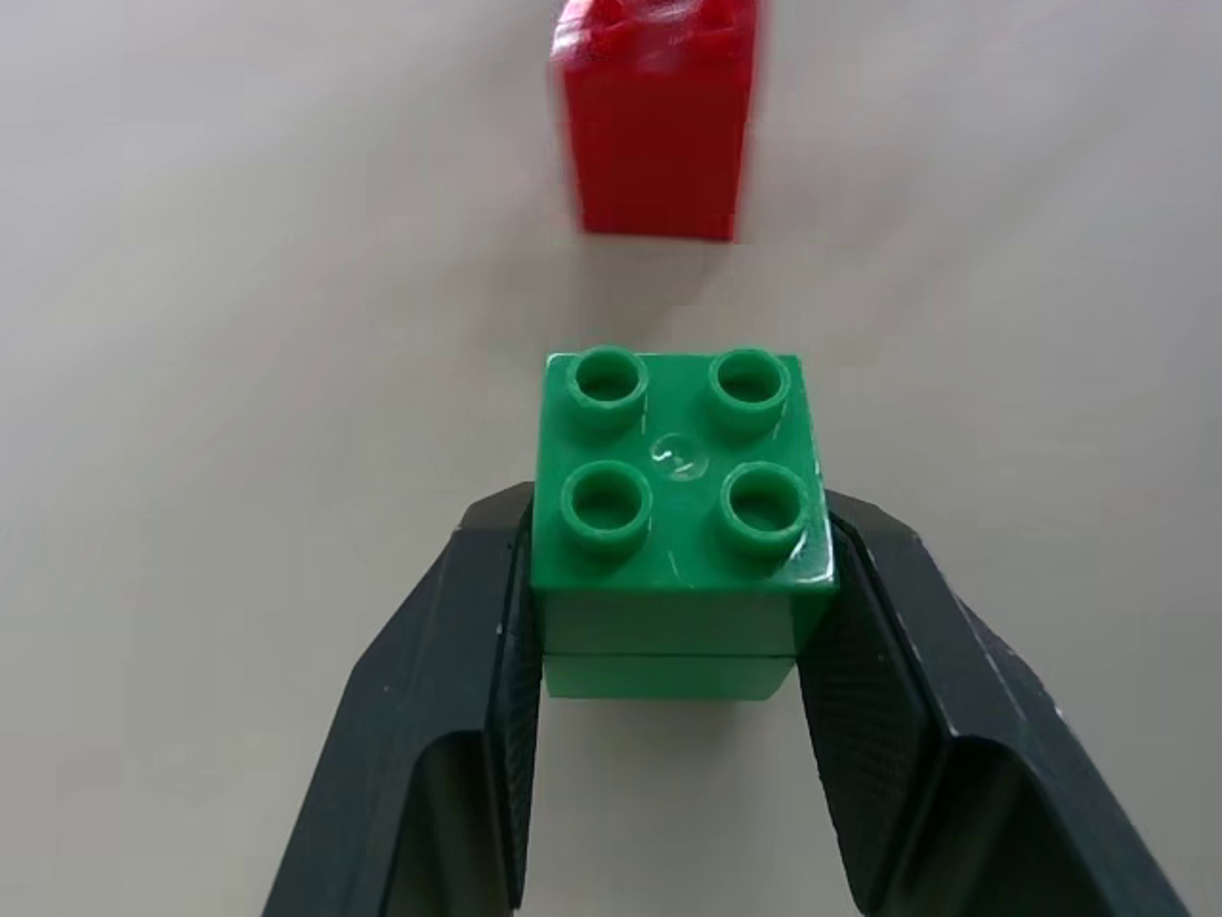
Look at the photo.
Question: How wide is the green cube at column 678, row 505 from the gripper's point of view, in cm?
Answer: Around 3.1 cm

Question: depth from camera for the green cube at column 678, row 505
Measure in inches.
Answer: Around 3.1 in

